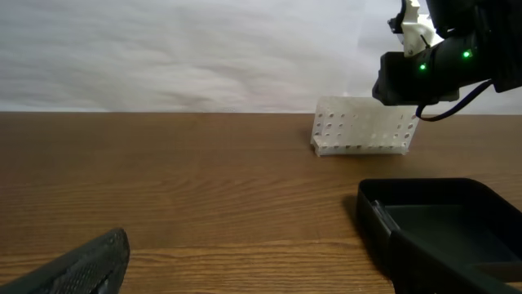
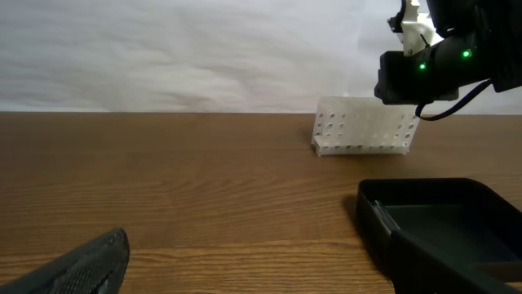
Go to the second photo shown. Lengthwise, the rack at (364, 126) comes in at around 18.9 centimeters.
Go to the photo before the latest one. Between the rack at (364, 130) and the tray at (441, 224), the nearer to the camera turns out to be the tray.
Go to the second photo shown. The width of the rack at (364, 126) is 10.5 centimeters.
